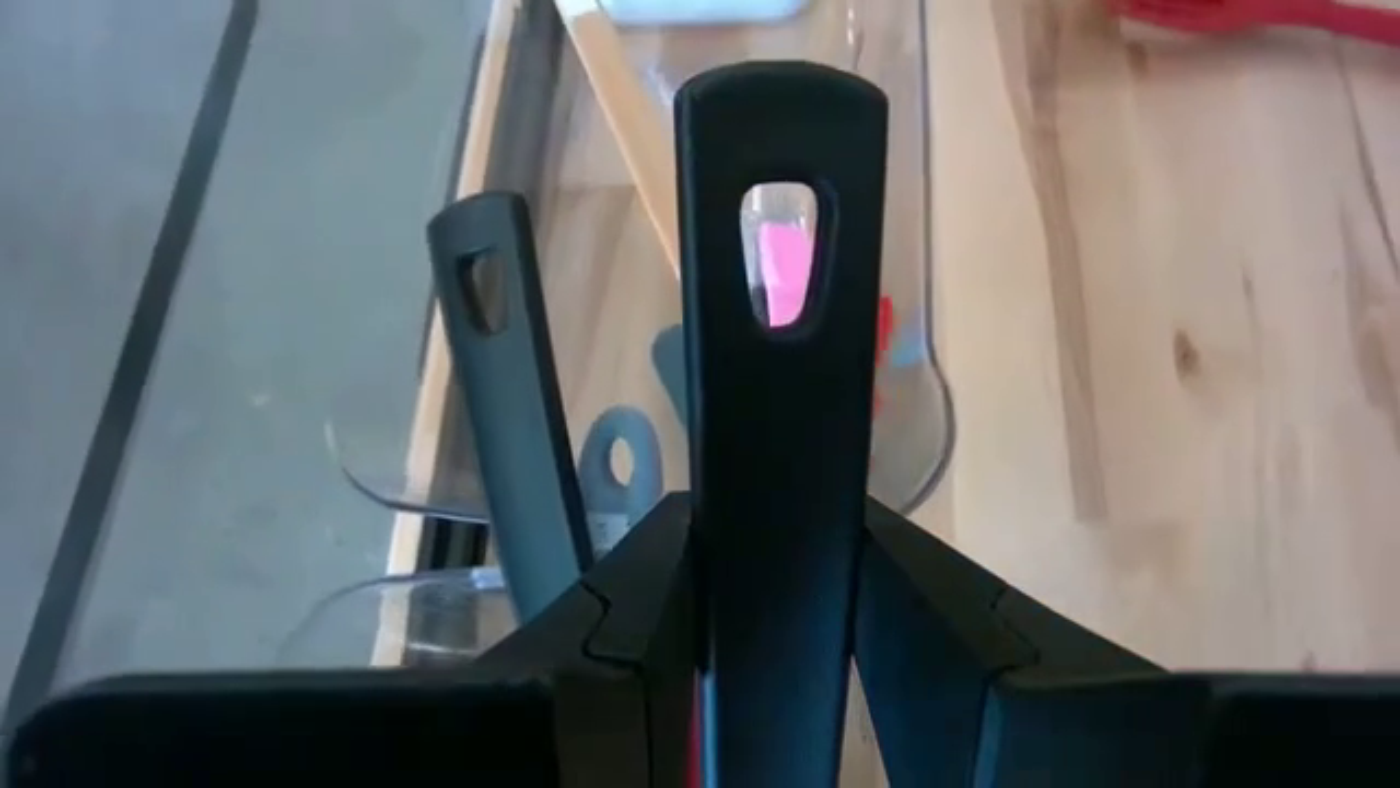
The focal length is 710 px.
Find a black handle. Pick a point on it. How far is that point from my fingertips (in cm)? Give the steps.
Where the fingertips would meet: pixel (772, 524), depth ~ 11.0 cm
Black handle: pixel (779, 121), depth ~ 7.9 cm
Forward = object depth - fingertip depth = 7.9 - 11.0 = -3.1 cm
Right of the fingertips ~ -0.2 cm
Down from the fingertips ~ -5.0 cm
Distance = sqrt(forward**2 + right**2 + down**2) = sqrt((-3.1)**2 + (-0.2)**2 + (-5.0)**2) = 5.9 cm
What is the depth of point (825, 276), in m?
0.083
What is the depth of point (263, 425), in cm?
132.0
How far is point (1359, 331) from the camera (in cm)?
27.3
